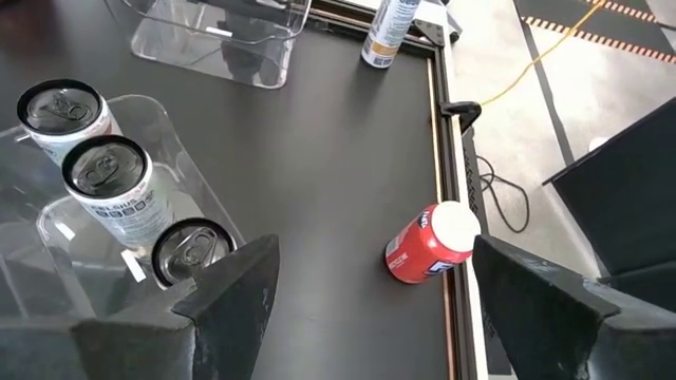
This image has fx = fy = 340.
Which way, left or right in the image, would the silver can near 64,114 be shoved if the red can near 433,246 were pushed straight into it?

left

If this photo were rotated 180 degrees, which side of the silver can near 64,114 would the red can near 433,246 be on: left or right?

left

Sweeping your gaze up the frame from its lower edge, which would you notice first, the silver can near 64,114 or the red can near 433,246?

the red can

